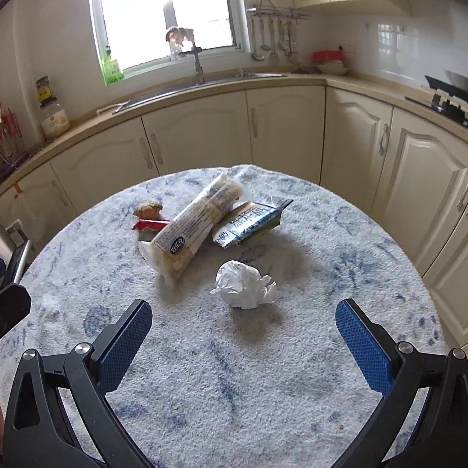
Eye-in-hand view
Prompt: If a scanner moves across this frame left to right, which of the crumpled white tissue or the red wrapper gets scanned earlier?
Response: the red wrapper

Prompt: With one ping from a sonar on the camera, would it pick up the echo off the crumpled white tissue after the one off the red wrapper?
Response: no

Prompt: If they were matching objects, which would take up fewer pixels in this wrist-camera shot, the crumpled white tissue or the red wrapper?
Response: the red wrapper

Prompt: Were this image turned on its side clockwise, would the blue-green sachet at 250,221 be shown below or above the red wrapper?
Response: below

